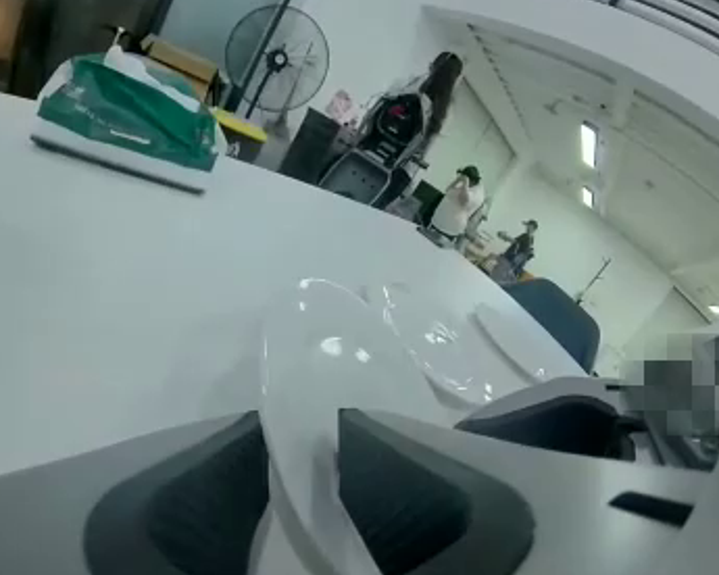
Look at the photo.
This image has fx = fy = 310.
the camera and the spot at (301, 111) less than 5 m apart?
Yep.
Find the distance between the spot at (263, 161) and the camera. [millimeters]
Depth: 2514 mm.
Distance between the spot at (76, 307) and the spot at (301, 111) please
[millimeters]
Around 2834 mm, point to point.
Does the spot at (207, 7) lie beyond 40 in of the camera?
Yep.
